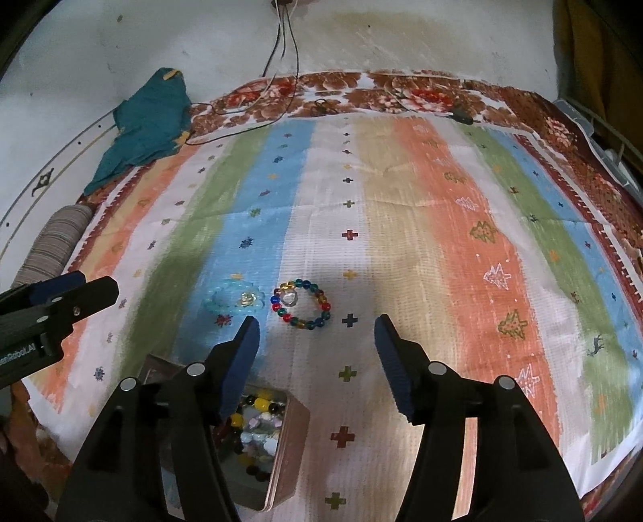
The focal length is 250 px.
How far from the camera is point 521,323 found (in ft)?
0.673

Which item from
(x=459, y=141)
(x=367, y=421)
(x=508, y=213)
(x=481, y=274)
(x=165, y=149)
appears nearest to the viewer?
(x=367, y=421)

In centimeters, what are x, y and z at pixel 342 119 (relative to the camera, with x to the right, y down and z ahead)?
(5.7, -38.4, 58.5)

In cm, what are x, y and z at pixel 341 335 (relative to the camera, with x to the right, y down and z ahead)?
(2.0, 7.1, 23.4)

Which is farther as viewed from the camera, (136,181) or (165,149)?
(165,149)

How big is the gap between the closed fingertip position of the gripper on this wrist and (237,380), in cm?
5.8

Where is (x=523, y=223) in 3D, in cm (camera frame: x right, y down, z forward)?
(32.8, -6.4, 29.8)

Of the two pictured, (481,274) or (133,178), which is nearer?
(481,274)

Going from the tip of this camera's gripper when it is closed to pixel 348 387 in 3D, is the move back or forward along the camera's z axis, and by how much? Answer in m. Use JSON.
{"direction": "forward", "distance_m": 0.069}

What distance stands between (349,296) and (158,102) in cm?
108.7

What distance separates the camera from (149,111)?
67.6 cm

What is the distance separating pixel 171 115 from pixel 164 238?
68.2cm

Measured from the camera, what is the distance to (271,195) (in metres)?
0.396

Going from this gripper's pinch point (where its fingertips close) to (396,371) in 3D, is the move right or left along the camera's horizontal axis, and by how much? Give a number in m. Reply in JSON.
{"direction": "right", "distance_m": 0.027}

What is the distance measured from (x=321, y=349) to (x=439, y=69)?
1.041 metres

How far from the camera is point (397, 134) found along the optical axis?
49.9 centimetres

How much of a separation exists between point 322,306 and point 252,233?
0.161 m

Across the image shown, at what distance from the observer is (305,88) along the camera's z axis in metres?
0.739

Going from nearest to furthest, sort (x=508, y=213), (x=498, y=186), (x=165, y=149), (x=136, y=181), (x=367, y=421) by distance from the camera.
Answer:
(x=367, y=421), (x=508, y=213), (x=498, y=186), (x=136, y=181), (x=165, y=149)

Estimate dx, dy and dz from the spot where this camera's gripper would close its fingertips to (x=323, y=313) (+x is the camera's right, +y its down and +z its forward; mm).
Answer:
(1, 16, 121)

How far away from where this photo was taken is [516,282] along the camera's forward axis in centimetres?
23.9

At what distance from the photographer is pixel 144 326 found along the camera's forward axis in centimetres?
25.7

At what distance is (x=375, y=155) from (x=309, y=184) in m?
0.152

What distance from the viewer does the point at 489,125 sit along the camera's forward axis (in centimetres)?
53.9

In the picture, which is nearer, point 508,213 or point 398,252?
point 398,252

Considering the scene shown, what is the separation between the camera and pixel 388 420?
172 millimetres

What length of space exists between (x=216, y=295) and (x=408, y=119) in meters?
0.617
